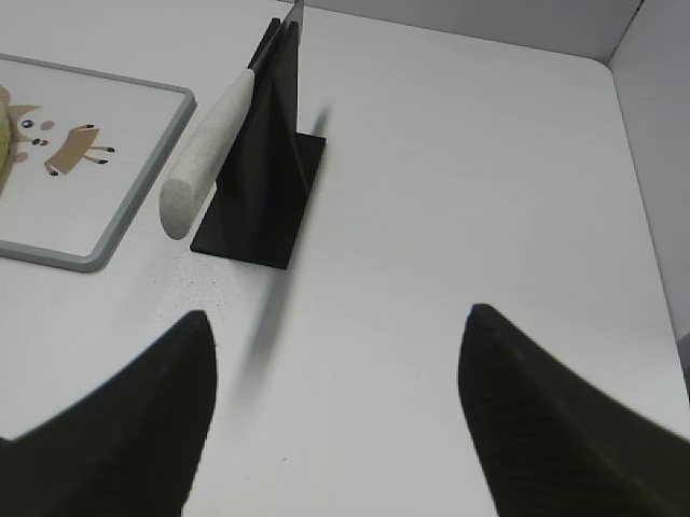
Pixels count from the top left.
> Estimate how far from the lens the spot at pixel (100,52) is. Answer in a sentence.
The depth of the spot at pixel (100,52) is 0.552 m.
> Estimate how far from the lens the spot at pixel (629,101) is. Answer in a sentence.
The depth of the spot at pixel (629,101) is 0.566 m.
> Estimate how far from the lens the spot at pixel (288,357) is. Answer in a sentence.
The depth of the spot at pixel (288,357) is 0.370 m.
> Estimate how far from the lens the spot at pixel (512,376) is. Answer in a sentence.
The depth of the spot at pixel (512,376) is 0.090 m.
> Estimate how far from the lens the spot at pixel (389,114) is. Answer in a sentence.
The depth of the spot at pixel (389,114) is 0.541 m.
> Estimate how far from the lens the spot at pixel (63,450) is. Answer in a sentence.
The depth of the spot at pixel (63,450) is 0.068 m.
> From where this photo was taken, how far away is the spot at pixel (625,228)? Answer in a sentence.
In camera coordinates, the spot at pixel (625,228) has a depth of 0.474 m.
> If you stretched a string from the spot at pixel (389,114) straight to the spot at pixel (63,450), how long would it be? Answer in a sentence.
The straight-line distance between the spot at pixel (389,114) and the spot at pixel (63,450) is 0.503 m.
